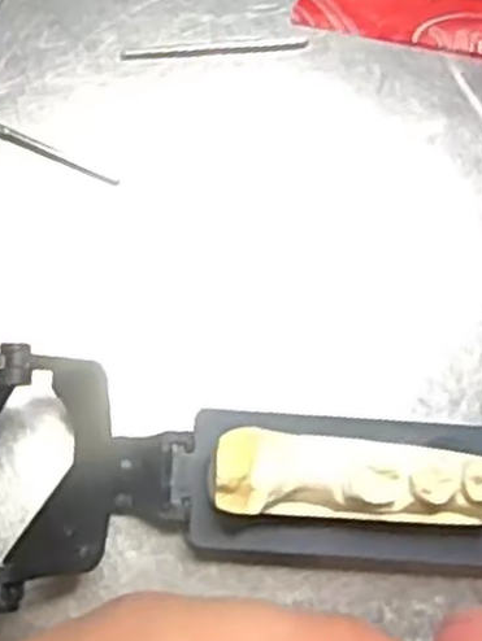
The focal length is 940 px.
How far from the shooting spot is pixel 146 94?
0.21 meters

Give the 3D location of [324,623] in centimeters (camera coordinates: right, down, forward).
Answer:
(1.0, 3.9, 13.3)

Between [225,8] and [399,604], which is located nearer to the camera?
[399,604]

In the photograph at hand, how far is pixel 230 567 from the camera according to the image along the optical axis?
0.639ft

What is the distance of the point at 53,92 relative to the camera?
0.21 metres

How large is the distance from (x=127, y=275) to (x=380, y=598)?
0.266 feet

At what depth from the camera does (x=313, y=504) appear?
177mm

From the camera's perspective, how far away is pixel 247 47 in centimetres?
21.8

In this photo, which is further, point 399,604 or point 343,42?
point 343,42

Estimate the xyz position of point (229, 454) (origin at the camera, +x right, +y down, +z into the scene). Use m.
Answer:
(-0.002, 0.023, 0.169)

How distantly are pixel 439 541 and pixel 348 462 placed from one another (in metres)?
0.03

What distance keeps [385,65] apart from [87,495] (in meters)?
0.12

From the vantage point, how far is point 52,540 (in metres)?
0.17

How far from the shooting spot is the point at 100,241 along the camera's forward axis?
0.672ft

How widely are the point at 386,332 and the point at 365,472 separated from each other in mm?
41

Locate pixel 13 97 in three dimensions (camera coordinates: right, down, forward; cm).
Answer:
(-5.2, -5.1, 20.8)

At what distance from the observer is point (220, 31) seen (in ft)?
0.71

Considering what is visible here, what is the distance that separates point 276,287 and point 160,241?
0.089ft

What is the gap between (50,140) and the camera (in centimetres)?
20.7
